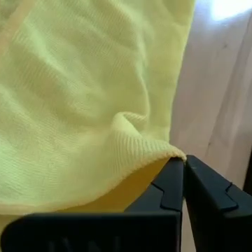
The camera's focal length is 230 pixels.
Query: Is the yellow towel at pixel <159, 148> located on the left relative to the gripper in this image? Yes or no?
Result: yes
